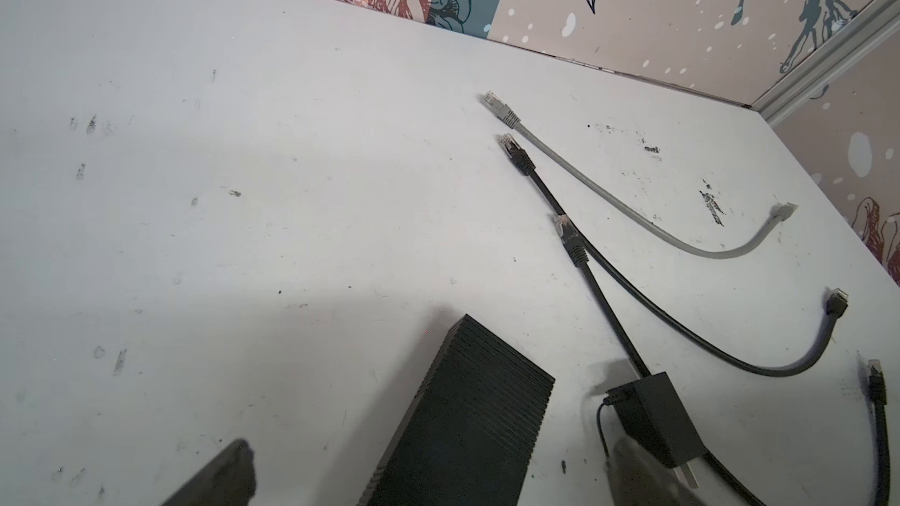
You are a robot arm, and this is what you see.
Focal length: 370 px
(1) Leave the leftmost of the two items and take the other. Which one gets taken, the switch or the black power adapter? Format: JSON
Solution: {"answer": "the black power adapter"}
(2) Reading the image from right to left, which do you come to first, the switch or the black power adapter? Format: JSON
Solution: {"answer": "the black power adapter"}
